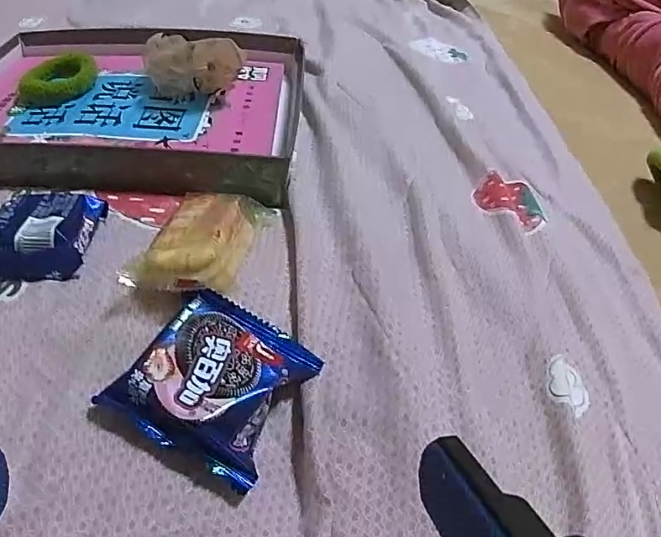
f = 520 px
The camera sees the spot at column 3, row 105 at a depth of 0.379 m.
Along the camera's viewing axis, the spot at column 338, row 497 is 0.185 m out.
How much farther the spot at column 551, row 258 is than the spot at column 421, row 312 from the camera: 0.057 m.
The camera sees the spot at column 611, row 490 at a depth of 0.200 m.
The spot at column 639, row 412 has a depth from the camera of 0.238 m.
